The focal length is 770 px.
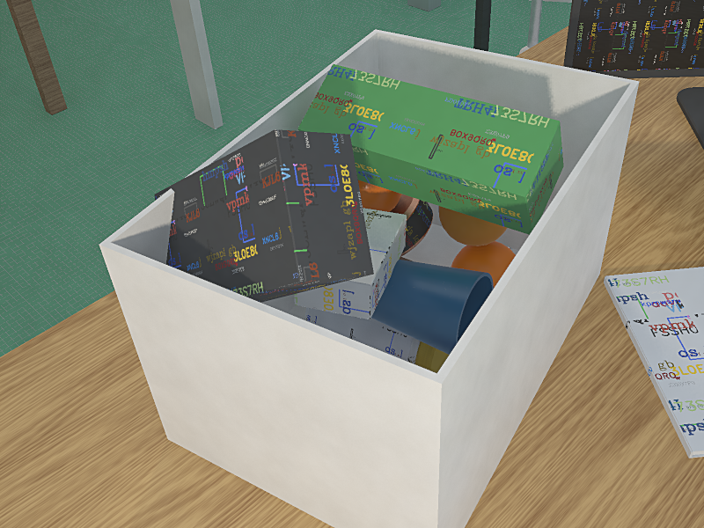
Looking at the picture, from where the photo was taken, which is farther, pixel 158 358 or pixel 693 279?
pixel 693 279

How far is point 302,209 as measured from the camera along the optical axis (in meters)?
0.472

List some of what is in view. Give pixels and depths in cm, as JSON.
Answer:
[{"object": "box", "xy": [273, 217], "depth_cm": 47.7}, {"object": "cup", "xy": [432, 302], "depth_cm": 59.0}]

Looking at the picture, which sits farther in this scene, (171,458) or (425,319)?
(171,458)

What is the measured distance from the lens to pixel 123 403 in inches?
27.62

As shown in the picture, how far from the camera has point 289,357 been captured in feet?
1.577

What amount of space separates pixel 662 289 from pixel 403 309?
12.19 inches

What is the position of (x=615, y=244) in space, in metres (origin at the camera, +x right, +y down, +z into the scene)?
(0.286, -0.022, 0.831)

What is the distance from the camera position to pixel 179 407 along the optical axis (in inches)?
24.21

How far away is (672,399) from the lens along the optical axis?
0.658 m

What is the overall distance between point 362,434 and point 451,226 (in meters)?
0.268

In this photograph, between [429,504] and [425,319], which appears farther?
[425,319]

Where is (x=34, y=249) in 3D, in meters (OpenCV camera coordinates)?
(-0.932, -0.043, 2.249)

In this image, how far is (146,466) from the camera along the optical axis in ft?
2.125

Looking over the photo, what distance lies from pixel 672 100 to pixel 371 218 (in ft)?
2.061

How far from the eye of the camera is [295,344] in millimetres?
468

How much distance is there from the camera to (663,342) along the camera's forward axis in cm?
70.8

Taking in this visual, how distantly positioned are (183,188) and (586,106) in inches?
14.47
